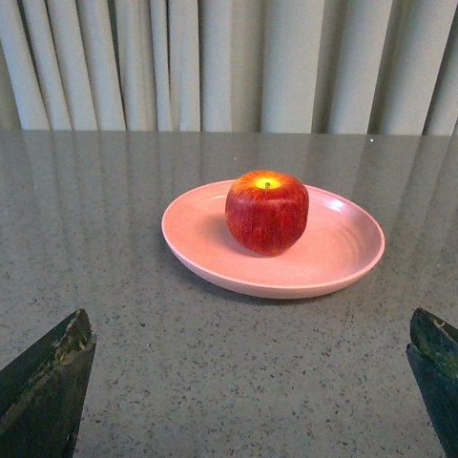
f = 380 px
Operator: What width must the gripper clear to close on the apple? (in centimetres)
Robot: ~6.7 centimeters
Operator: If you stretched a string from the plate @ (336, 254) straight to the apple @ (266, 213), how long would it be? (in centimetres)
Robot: ~8.7 centimeters
